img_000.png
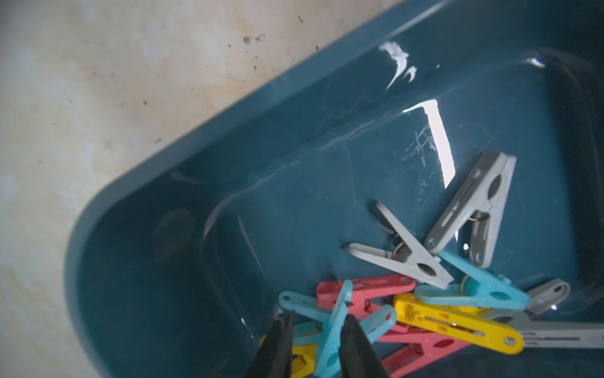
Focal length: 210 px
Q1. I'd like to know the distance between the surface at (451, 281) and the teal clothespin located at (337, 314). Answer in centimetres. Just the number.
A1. 6.9

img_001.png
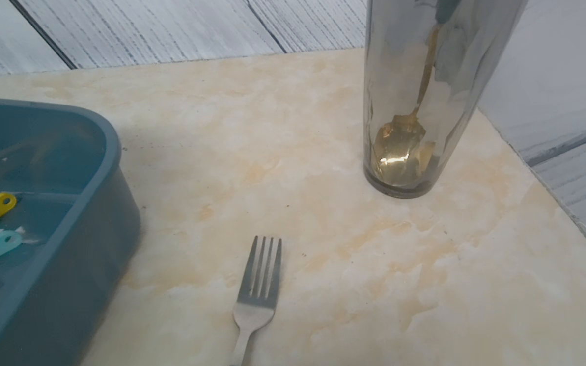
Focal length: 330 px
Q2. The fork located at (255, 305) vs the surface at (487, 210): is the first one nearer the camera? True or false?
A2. true

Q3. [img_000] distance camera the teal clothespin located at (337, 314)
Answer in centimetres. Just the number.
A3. 10.5

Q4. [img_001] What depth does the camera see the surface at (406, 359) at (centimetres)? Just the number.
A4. 16.5

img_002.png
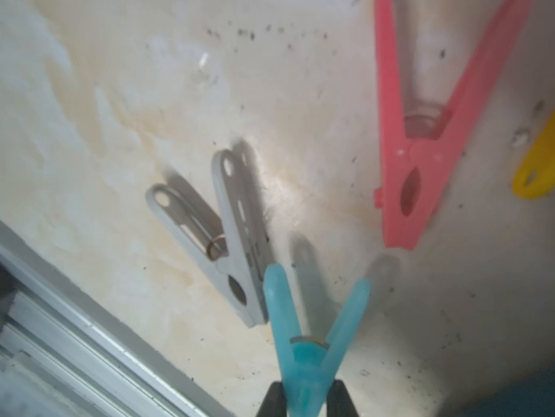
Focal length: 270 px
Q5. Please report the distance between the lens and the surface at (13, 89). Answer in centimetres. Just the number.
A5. 10.8

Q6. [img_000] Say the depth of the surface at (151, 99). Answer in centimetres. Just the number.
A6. 11.7

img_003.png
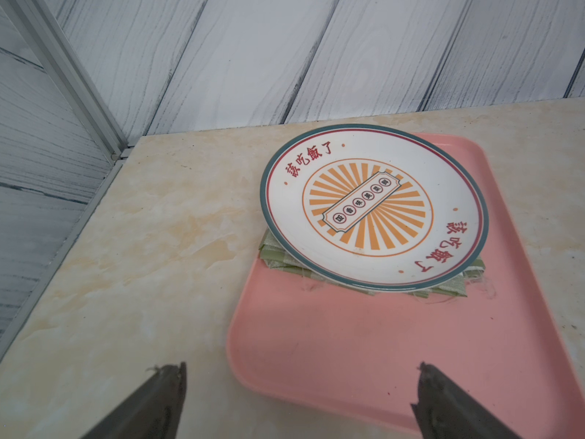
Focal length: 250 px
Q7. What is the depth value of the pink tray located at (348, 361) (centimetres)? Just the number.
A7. 16.4

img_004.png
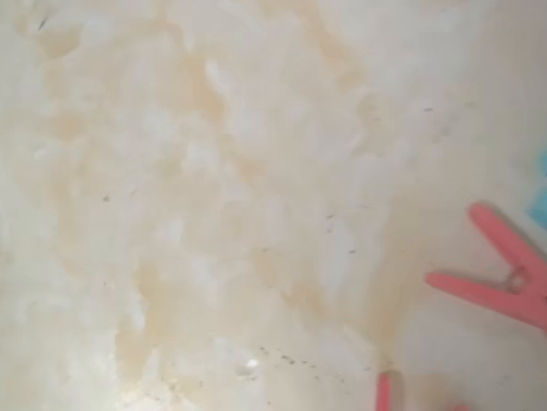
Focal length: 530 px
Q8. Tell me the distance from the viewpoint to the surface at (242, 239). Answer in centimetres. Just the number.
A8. 20.5

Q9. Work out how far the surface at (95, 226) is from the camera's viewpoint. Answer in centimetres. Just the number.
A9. 21.4

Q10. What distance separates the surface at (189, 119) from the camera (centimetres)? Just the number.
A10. 21.8

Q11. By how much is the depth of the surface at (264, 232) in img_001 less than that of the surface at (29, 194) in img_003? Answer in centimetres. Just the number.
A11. 6.2

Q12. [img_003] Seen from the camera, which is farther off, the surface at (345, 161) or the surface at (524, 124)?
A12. surface at (524, 124)

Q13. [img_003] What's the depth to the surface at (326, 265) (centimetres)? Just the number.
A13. 18.3

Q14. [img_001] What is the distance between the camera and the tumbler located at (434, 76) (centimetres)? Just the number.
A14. 16.8

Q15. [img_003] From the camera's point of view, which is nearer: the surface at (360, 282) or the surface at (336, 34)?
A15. surface at (360, 282)

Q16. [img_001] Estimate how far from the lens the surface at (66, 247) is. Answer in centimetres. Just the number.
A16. 16.0

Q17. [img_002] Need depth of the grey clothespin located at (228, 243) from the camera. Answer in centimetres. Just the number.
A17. 8.9

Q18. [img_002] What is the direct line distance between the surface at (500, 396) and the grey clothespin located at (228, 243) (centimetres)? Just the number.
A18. 10.8

